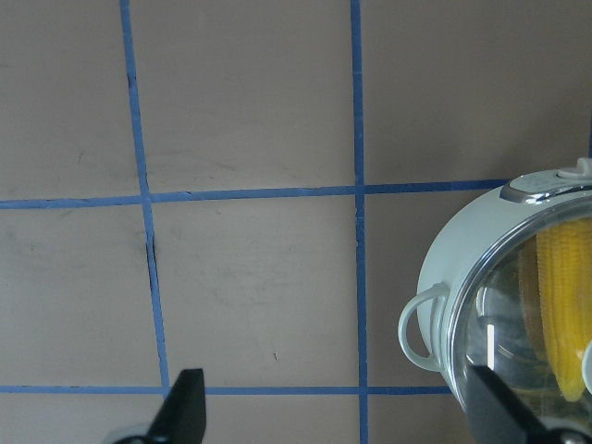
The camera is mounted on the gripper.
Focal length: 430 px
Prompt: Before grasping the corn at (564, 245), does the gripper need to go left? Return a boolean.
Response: false

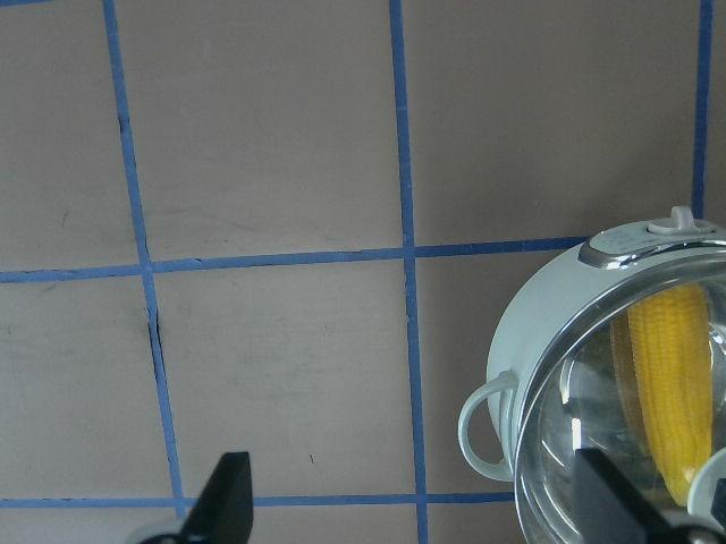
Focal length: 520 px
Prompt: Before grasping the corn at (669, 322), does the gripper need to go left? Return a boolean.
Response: false

